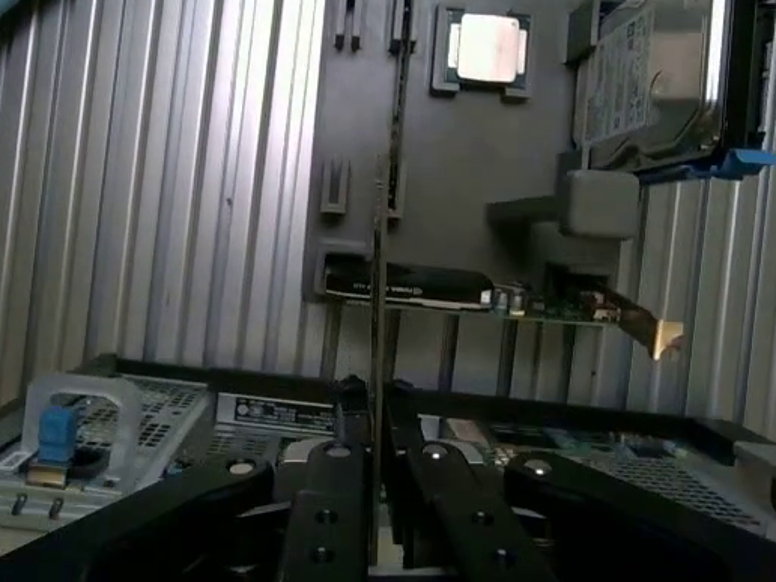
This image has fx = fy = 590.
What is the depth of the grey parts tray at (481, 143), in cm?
38.4
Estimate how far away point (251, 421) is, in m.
0.378
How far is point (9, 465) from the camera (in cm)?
24.2
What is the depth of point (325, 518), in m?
0.087
